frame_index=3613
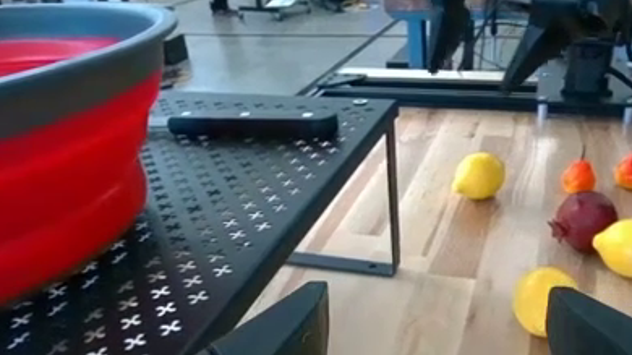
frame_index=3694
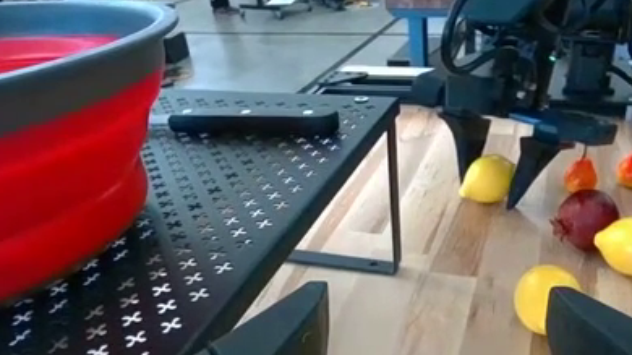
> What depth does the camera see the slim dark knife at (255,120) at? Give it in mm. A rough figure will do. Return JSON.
{"estimate_mm": 319}
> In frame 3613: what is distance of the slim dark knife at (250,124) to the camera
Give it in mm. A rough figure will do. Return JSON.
{"estimate_mm": 321}
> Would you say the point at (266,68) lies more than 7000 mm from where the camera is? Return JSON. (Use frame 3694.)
{"estimate": false}
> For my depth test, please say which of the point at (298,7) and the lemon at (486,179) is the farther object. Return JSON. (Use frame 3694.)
{"estimate": "point at (298,7)"}
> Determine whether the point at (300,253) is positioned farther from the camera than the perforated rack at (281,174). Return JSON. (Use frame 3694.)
{"estimate": true}
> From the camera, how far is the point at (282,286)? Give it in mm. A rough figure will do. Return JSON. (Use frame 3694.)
{"estimate_mm": 409}
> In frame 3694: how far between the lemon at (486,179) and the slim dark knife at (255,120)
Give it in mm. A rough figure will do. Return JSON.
{"estimate_mm": 246}
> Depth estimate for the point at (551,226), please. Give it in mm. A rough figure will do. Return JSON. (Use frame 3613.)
{"estimate_mm": 402}
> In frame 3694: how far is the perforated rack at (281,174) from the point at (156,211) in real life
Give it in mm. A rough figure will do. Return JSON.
{"estimate_mm": 61}
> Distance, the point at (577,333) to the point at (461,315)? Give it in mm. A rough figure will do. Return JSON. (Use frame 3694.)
{"estimate_mm": 278}
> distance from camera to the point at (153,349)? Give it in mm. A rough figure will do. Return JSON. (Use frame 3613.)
{"estimate_mm": 169}
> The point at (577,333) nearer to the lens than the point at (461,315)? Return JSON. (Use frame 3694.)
{"estimate": true}
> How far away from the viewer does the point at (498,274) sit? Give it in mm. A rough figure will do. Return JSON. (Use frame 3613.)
{"estimate_mm": 383}
